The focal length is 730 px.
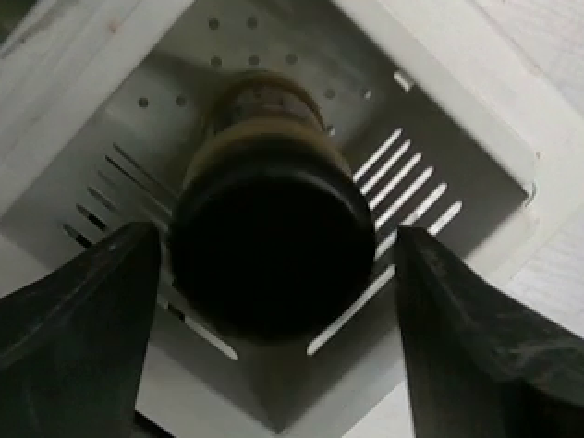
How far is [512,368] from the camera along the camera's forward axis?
78 millimetres

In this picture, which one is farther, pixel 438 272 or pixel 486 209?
pixel 486 209

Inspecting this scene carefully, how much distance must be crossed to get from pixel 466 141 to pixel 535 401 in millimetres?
86

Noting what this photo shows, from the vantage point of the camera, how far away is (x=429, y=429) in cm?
11.2

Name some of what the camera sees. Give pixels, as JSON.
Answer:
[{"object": "rack", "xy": [461, 154]}]

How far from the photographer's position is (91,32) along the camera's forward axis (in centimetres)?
12.5

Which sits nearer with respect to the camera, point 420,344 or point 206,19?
point 420,344

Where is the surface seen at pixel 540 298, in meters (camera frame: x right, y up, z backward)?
(0.103, -0.033, -0.302)

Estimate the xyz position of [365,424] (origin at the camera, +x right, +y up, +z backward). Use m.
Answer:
(0.032, -0.088, -0.321)

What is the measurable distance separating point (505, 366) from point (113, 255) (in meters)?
0.072

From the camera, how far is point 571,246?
0.965 feet

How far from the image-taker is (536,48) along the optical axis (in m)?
0.263

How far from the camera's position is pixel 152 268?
14.8cm

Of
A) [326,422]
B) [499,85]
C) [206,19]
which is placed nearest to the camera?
[499,85]

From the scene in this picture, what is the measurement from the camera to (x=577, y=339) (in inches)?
3.53

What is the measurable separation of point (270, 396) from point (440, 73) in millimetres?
80

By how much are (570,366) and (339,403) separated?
8.5cm

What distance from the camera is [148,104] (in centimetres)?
23.6
